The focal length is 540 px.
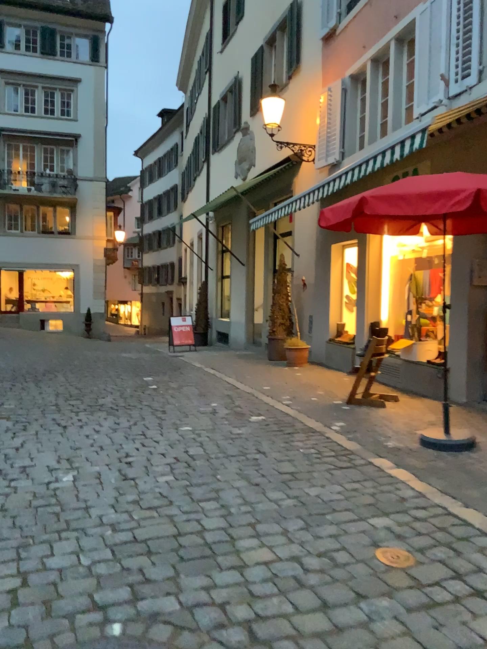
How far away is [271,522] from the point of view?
2.92 m

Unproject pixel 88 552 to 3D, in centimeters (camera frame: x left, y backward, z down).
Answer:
(72, -250, 110)

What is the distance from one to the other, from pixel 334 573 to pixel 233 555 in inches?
18.6

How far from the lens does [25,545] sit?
8.43 ft

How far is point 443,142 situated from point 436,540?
2836mm

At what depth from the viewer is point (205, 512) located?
3023mm

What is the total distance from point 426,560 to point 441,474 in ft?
4.14

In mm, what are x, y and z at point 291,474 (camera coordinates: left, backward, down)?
(-342, -3736, 1089)

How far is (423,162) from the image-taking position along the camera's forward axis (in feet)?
14.0

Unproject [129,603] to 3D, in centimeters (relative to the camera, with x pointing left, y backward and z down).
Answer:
(44, -211, 112)

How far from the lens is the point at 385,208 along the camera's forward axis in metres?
3.78

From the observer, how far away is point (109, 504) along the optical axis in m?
3.08

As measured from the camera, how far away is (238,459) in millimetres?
4059

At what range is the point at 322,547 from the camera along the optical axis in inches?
104

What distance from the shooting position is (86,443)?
14.2ft

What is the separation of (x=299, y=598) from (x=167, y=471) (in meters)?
1.68
